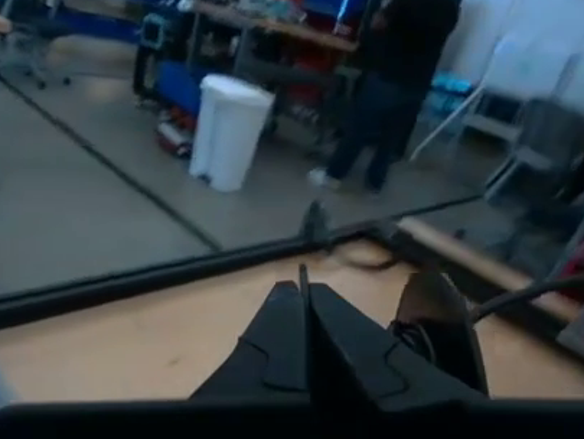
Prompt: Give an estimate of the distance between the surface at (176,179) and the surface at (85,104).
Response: ~1.52 m

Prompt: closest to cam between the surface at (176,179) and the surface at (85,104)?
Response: the surface at (176,179)

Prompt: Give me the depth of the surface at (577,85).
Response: ~4.20 m

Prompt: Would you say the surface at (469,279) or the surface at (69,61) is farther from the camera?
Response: the surface at (69,61)

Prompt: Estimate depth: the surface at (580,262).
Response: ~1.71 m

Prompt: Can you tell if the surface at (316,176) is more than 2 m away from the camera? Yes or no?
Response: yes

